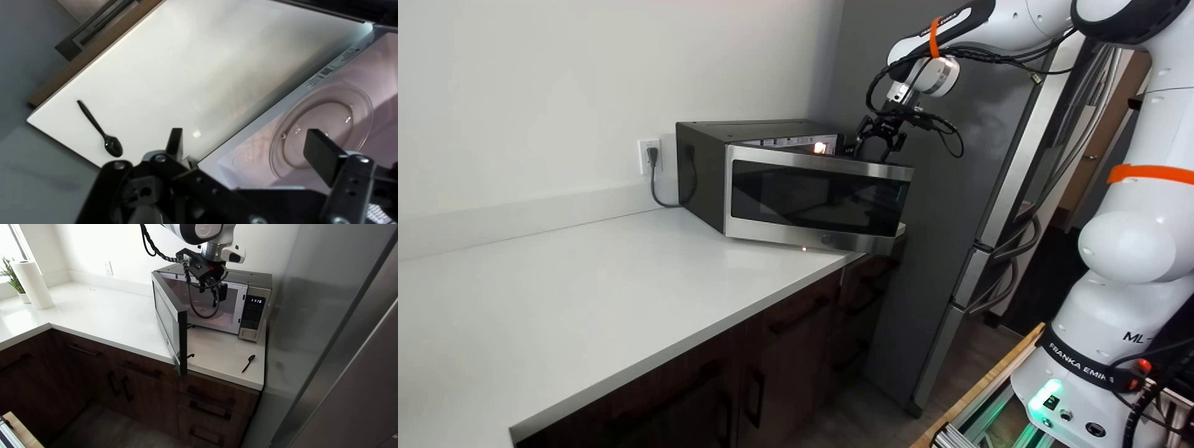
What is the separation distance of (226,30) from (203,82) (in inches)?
3.98

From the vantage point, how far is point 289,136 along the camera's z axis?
20.71 inches

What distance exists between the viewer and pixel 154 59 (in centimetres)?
39.5

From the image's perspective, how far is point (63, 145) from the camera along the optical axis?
42.7cm

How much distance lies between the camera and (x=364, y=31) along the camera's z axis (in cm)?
48.6

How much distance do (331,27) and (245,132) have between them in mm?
274

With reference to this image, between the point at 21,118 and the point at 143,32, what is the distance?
0.26 metres

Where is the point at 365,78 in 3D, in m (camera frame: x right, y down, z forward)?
(0.363, -0.076, 0.503)

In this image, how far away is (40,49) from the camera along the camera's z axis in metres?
0.57

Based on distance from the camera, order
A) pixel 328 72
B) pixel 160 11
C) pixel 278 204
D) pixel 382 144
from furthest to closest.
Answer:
pixel 382 144
pixel 328 72
pixel 160 11
pixel 278 204

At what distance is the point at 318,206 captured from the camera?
0.09 meters

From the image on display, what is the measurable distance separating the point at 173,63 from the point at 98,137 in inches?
7.85

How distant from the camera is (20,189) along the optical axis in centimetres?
43.3

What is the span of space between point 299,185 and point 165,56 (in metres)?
0.47

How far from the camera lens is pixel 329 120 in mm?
536

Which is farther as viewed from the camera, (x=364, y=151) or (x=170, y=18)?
(x=364, y=151)

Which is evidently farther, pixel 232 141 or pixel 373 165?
pixel 232 141

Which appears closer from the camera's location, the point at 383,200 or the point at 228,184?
the point at 383,200

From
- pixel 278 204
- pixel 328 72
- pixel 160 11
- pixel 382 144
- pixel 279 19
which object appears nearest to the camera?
pixel 278 204

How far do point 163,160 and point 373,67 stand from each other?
56.0 centimetres

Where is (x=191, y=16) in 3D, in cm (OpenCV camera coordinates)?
(-1.5, -15.9, 37.8)

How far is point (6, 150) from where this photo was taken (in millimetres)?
397

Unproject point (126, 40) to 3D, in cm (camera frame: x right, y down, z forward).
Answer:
(-12.0, -11.7, 36.9)
